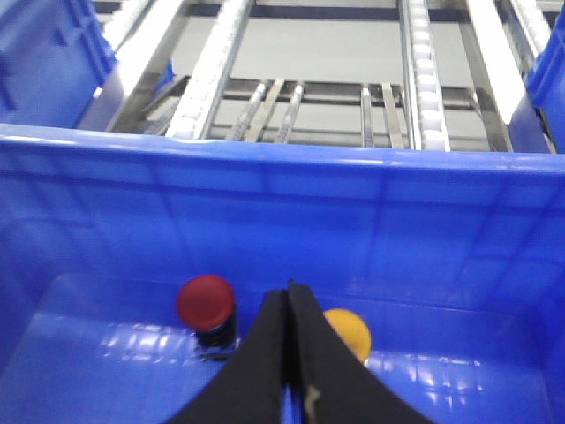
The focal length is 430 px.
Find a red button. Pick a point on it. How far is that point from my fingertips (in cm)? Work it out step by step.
Where the fingertips would meet: pixel (288, 320), depth ≈ 11.7 cm
Red button: pixel (207, 299), depth ≈ 27.8 cm
Ahead = object depth − fingertip depth = 27.8 − 11.7 = 16.1 cm
Right of the fingertips ≈ -5.1 cm
Down from the fingertips ≈ 3.0 cm
Straight-line distance = √(ahead² + right² + down²) = √(16.1² + (-5.1)² + 3.0²) = 17.2 cm
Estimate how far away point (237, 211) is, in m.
0.282
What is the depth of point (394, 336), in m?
0.331
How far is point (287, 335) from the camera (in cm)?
9.2
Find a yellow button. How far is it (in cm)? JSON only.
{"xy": [348, 324], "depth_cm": 26.1}
